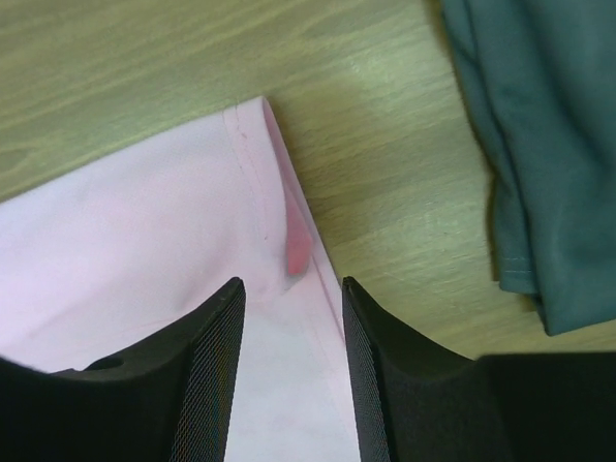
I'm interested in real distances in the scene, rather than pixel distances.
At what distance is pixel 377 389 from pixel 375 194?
0.13m

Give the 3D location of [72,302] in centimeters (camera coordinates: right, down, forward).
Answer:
(-12.8, 3.9, 21.8)

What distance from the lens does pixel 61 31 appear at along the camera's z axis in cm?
18.2

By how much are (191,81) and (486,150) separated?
0.446 ft

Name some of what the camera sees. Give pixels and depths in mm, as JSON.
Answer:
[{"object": "dark grey t-shirt", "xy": [553, 139], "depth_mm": 159}]

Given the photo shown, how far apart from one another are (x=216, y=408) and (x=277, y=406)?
137 millimetres

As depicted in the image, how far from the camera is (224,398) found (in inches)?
4.48

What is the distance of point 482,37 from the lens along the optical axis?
0.15 meters

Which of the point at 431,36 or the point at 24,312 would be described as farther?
the point at 24,312

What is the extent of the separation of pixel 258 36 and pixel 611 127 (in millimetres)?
144

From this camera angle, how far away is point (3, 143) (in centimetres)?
19.8

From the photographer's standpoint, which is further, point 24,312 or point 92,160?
point 24,312

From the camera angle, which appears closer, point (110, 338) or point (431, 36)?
point (431, 36)

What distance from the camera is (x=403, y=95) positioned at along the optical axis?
7.08 inches

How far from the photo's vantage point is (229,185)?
7.71 inches

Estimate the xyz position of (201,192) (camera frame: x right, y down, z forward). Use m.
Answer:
(-0.052, -0.019, 0.198)

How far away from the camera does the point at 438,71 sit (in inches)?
6.94

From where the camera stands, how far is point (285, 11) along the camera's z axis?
174 millimetres
